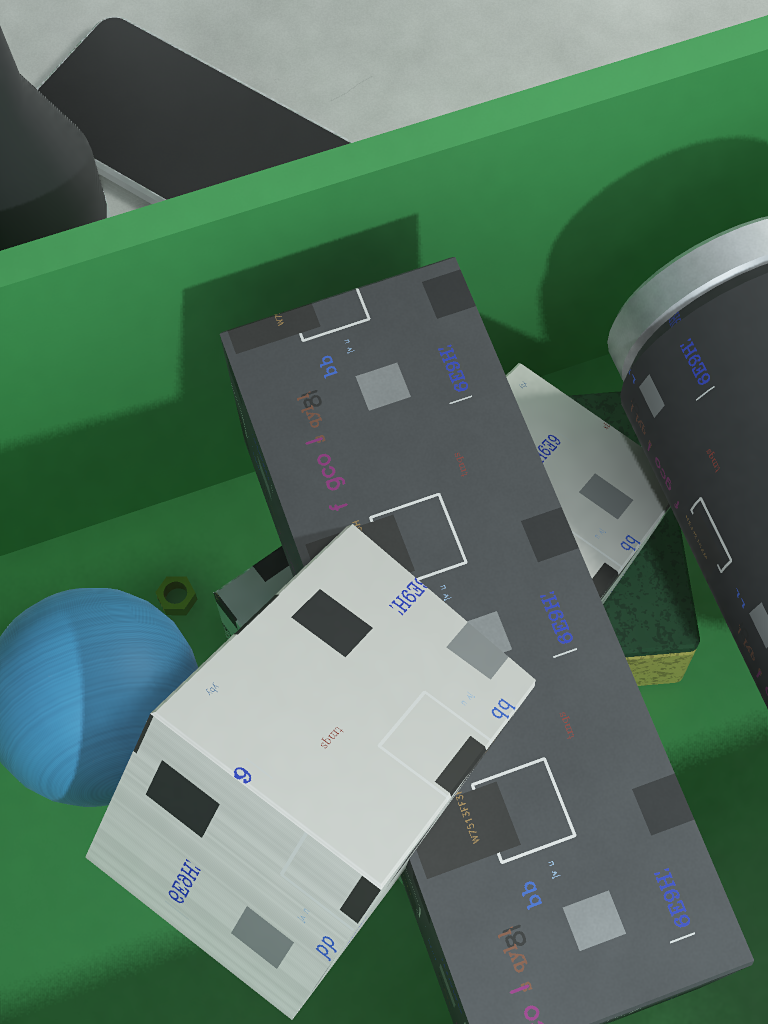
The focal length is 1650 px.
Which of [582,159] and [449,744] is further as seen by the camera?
[582,159]

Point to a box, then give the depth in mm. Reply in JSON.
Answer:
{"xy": [582, 766], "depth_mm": 426}

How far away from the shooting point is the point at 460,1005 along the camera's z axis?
0.414 meters

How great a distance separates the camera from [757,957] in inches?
21.81

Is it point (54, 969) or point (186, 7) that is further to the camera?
point (186, 7)

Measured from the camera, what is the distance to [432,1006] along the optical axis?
549mm

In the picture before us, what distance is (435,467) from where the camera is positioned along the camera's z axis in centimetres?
45.5

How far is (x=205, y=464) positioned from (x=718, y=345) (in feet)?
0.726

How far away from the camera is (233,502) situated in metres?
0.625

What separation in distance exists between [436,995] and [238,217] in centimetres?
26.4

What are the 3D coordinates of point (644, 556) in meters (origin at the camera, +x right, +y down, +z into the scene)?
(0.090, 0.015, 0.571)

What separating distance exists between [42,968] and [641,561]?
24.6cm

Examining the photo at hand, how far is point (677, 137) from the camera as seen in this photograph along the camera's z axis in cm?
52.8

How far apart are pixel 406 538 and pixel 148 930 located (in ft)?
0.642

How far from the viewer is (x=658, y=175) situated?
0.544m

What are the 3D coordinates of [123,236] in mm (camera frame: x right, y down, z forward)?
(-75, -80, 477)

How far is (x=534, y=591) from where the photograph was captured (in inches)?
17.42

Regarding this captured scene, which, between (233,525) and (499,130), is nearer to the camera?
(499,130)
